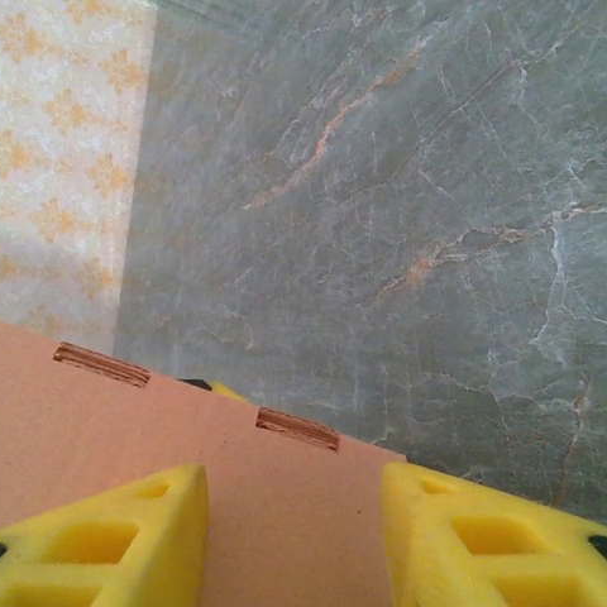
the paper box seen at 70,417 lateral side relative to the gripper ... left
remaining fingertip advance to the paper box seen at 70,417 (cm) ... 1
